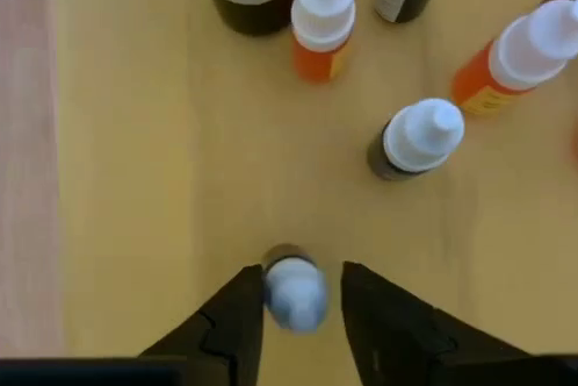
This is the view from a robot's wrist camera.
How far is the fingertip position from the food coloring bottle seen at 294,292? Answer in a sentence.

The Euclidean distance from the gripper fingertips to the food coloring bottle seen at 294,292 is 0.5 inches.

